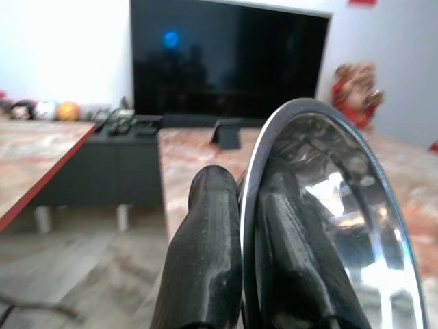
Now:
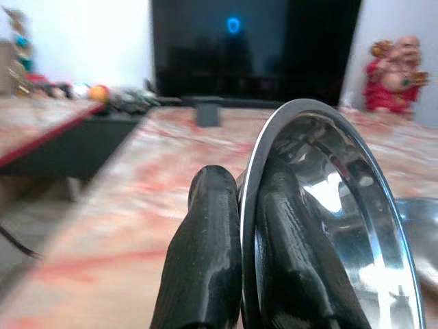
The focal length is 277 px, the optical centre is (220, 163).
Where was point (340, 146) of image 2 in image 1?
moved
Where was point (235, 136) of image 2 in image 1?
hidden
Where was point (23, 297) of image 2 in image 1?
out of view
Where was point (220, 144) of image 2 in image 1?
hidden
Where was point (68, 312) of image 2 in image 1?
out of view
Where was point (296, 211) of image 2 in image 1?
on the gripper
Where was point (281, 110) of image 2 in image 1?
on the gripper
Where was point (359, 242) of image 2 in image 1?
moved
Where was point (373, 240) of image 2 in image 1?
moved
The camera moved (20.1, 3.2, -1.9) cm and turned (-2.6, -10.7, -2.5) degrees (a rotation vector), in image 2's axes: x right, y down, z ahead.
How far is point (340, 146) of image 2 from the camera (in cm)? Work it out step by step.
In image 1: it moved, so can't triangulate
Estimated depth ≈ 16.7 cm
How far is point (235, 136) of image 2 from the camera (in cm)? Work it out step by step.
In image 1: hidden, so can't triangulate
Estimated depth ≈ 70.9 cm
